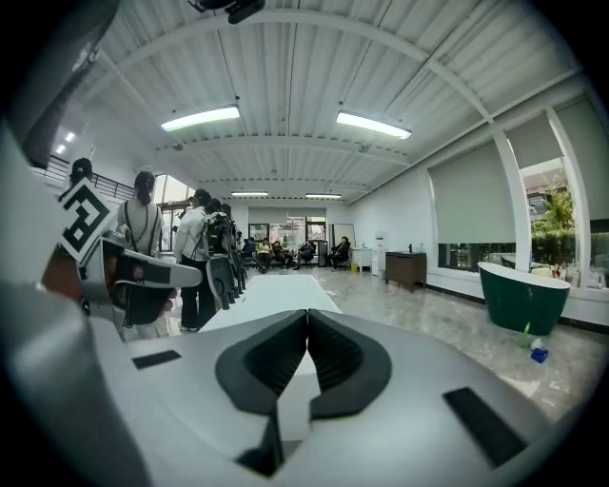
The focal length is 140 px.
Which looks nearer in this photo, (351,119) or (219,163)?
(351,119)

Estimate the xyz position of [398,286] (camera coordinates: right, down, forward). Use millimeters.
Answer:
(2094, 1039, 2819)

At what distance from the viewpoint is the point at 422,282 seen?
2.736 m

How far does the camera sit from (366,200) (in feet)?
15.796

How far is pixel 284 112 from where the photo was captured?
1730mm

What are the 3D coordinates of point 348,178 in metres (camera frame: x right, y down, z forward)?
(1.327, -1.889, 4.058)

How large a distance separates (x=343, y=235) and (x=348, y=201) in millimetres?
1385

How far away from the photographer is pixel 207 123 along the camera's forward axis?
1698 mm

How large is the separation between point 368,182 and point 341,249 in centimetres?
247.9

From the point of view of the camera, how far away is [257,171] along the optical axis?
364.6cm

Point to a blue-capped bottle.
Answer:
[539,354]

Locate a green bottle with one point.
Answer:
(525,334)

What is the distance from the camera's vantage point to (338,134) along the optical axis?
2222 millimetres

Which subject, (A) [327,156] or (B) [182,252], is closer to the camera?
(B) [182,252]

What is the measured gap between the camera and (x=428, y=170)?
2.386 metres

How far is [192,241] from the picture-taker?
1.035 m

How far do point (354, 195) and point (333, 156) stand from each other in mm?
2356

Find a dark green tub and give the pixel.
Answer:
(526, 296)

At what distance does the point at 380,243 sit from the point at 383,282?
46.92 inches
